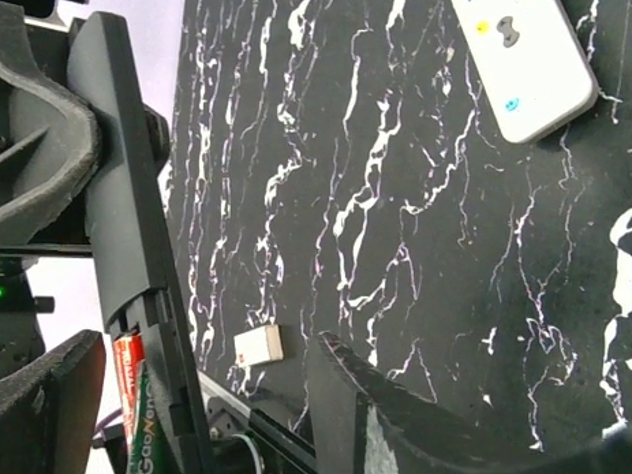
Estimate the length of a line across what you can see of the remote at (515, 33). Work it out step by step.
Real size ≈ 5.1 cm
Endpoints: (471, 52), (564, 14)
Size in the image = √((564 - 471)² + (52 - 14)²) = 100 px
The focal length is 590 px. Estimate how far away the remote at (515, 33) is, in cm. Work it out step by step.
Distance from the camera = focal length · real size / size in the image = 590 · 5.1 / 100 = 30.1 cm
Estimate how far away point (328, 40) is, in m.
0.489
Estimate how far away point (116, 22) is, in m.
0.182
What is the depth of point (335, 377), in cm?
11.2
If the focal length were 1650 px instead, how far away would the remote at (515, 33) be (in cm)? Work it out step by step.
Distance from the camera = focal length · real size / size in the image = 1650 · 5.1 / 100 = 84.2 cm
